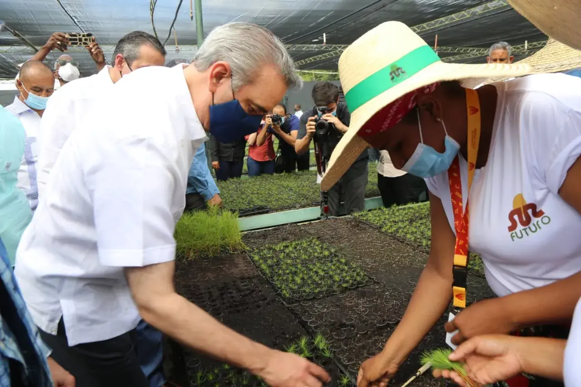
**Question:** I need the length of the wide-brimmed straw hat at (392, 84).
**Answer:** roughly 44.5 centimetres

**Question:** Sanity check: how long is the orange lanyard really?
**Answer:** roughly 43.4 centimetres

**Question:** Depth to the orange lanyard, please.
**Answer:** roughly 101.2 centimetres

